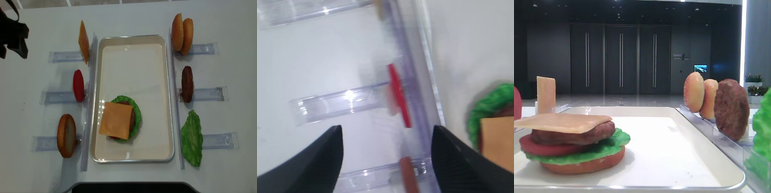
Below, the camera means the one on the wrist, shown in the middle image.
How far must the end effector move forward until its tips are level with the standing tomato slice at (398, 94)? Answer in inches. 4.2 inches in the pointing direction.
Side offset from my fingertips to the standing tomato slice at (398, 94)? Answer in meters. About 0.015 meters to the right, I think.
